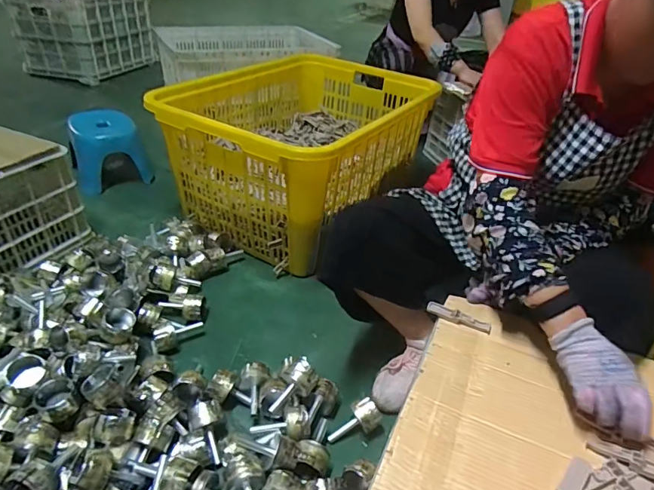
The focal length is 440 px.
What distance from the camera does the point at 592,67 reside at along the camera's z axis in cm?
64.7

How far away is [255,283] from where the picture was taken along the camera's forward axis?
1.203m

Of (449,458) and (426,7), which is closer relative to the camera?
(449,458)

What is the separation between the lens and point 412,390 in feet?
1.934

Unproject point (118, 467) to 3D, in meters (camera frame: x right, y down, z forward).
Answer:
(-0.335, 0.358, 0.717)

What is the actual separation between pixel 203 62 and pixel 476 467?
5.468 ft

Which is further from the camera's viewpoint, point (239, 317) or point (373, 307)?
point (239, 317)

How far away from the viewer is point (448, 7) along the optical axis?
180.2cm

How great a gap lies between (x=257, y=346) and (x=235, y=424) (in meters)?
0.197

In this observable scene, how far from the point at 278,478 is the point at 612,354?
538 millimetres

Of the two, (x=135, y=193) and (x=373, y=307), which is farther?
(x=135, y=193)

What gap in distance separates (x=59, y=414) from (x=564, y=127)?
0.974 meters

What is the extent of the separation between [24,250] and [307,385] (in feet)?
2.733

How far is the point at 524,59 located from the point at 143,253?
3.327ft

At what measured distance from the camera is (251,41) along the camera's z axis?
2206 millimetres

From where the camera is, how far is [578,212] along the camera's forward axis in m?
0.769

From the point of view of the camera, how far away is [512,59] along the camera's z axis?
65.0cm

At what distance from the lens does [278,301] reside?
1142 millimetres

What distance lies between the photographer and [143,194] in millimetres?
1713

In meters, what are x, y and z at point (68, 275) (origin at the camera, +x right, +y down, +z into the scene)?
(-0.638, 0.076, 1.109)

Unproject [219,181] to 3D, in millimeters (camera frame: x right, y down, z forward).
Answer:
(-299, -177, 1238)

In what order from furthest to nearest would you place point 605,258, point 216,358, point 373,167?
point 373,167 → point 605,258 → point 216,358

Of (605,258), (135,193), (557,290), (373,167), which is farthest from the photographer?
(135,193)
